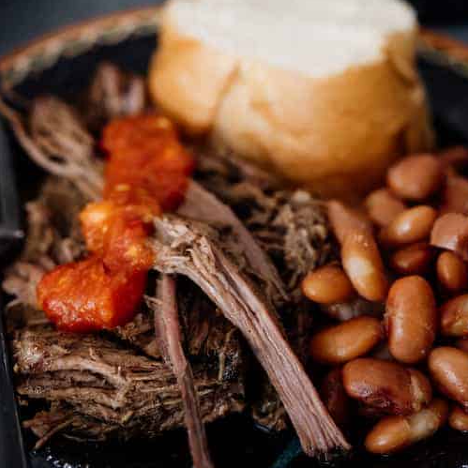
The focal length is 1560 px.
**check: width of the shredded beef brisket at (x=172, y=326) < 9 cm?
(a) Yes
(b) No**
(b) No

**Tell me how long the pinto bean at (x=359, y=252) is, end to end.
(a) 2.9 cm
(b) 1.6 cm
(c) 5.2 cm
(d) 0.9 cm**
(a) 2.9 cm

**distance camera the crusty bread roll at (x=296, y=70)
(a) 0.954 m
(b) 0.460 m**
(b) 0.460 m

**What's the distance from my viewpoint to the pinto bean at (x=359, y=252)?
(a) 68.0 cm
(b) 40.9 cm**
(b) 40.9 cm

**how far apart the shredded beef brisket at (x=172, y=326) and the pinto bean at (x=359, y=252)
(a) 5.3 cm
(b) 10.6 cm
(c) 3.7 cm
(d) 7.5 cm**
(a) 5.3 cm

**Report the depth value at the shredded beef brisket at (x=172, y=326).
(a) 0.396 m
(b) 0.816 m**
(a) 0.396 m

